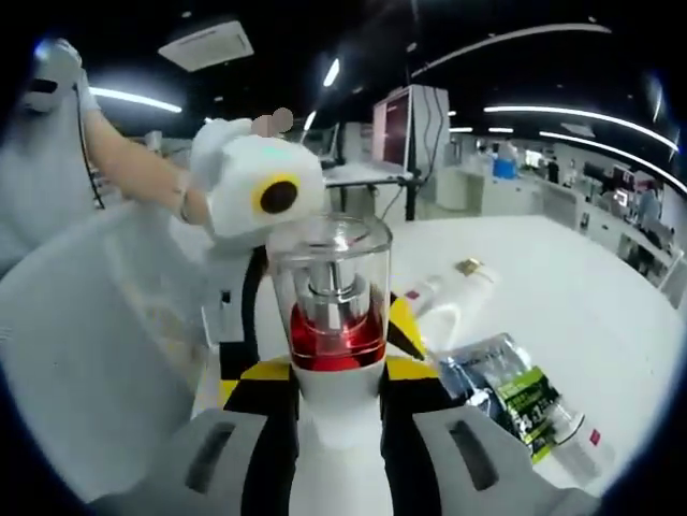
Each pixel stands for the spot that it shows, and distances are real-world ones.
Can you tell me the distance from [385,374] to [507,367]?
0.188 m

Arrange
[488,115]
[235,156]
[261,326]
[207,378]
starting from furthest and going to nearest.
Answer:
[488,115]
[261,326]
[207,378]
[235,156]

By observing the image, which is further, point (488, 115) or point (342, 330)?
point (488, 115)

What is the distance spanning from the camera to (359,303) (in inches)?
2.91

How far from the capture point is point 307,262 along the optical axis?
66mm

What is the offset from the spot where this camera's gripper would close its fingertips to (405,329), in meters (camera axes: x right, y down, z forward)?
(0.035, -0.006, 0.023)

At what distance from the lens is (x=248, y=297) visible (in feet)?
0.435

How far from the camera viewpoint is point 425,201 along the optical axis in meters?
3.734

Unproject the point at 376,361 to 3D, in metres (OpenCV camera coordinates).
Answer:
(0.014, 0.040, 0.082)

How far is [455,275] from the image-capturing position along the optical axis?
13.83 inches

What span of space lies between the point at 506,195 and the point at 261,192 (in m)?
2.824

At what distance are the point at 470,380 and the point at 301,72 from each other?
161.14 inches

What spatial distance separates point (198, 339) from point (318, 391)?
236 millimetres

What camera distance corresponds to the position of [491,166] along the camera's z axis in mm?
2368

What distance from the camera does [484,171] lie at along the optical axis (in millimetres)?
2429

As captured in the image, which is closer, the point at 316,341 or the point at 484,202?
the point at 316,341

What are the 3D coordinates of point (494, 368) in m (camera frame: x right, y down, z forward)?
(0.159, 0.112, 0.175)

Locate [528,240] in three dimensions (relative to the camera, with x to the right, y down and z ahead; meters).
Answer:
(0.532, -0.052, 0.478)

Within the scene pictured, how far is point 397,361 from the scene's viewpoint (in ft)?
0.324

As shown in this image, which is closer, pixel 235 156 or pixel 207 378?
pixel 235 156

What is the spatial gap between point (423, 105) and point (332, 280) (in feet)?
14.833

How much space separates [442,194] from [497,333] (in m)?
3.574

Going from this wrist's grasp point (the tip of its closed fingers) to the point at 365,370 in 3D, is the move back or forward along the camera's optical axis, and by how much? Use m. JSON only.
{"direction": "back", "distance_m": 0.048}

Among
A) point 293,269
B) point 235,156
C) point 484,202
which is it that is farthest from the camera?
point 484,202

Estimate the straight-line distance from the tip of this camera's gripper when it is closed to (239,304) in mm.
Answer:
78

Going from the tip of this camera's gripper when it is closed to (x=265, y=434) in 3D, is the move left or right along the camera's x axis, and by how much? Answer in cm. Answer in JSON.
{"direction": "left", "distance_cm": 3.3}

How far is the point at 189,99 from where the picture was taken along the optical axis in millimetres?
2413
